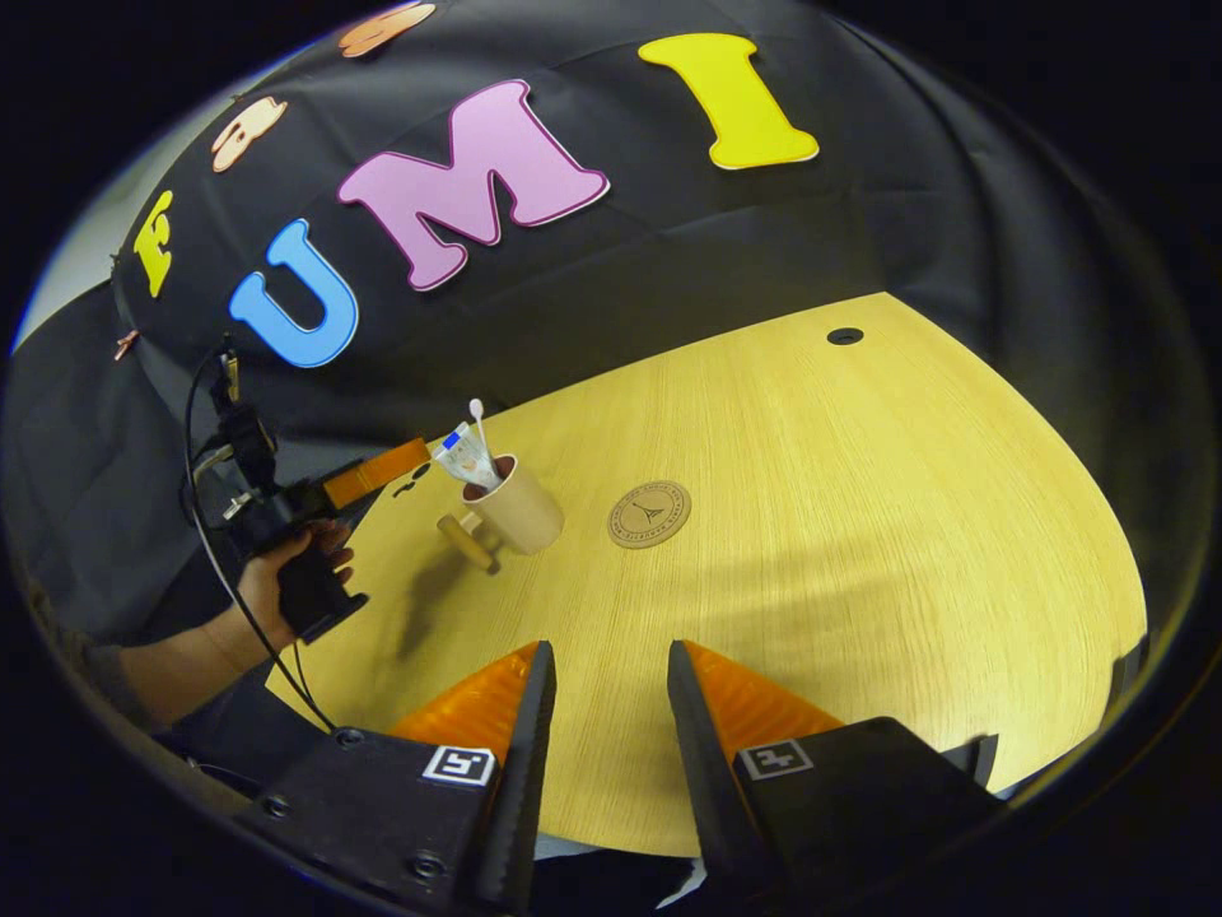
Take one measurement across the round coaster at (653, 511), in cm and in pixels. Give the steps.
True span ≈ 8.8 cm
Opposite edges: (609, 534), (688, 495)
Span in pixels = √((688 - 609)² + (534 - 495)²) = 88 px
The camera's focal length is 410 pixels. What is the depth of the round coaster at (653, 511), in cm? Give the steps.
Depth = focal length × true span / span in pixels = 410 × 8.8 / 88 = 41.0 cm
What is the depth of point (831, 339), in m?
0.469
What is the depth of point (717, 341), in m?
0.620
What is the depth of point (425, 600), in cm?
45.7
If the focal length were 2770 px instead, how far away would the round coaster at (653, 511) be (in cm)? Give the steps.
Depth = focal length × true span / span in pixels = 2770 × 8.8 / 88 = 277.0 cm
